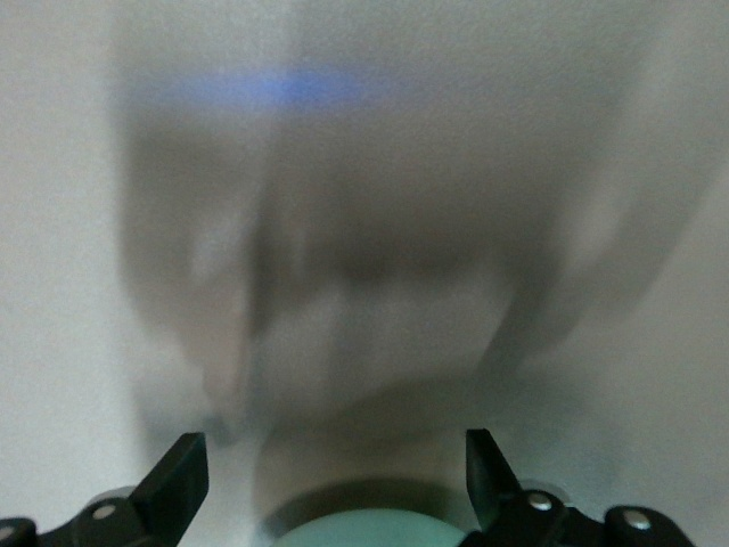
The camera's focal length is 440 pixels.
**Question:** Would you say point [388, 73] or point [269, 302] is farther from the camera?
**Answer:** Point [269, 302].

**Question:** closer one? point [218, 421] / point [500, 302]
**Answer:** Point [500, 302].

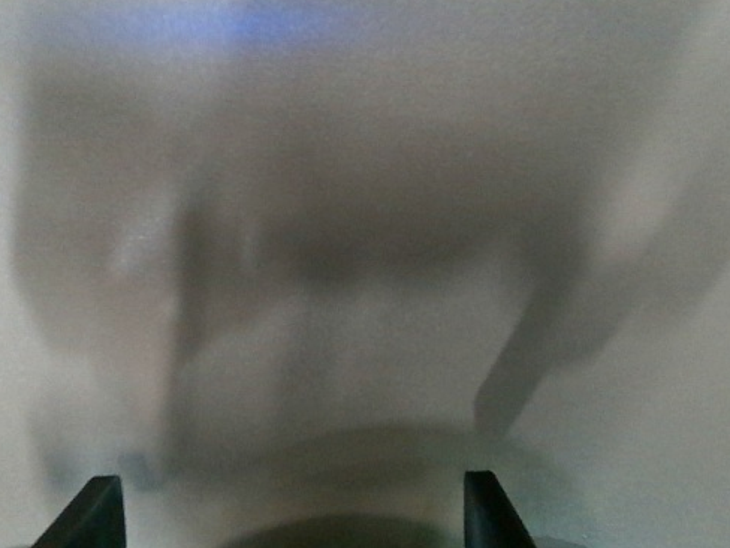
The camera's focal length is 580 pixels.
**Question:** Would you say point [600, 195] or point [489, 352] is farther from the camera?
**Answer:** Point [489, 352].

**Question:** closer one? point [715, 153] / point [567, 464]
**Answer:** Point [715, 153].

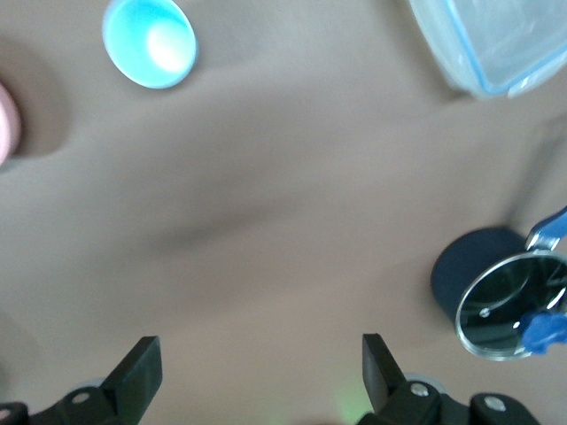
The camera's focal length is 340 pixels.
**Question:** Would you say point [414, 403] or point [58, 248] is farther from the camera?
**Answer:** Point [58, 248].

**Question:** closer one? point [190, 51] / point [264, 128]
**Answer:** Point [190, 51].

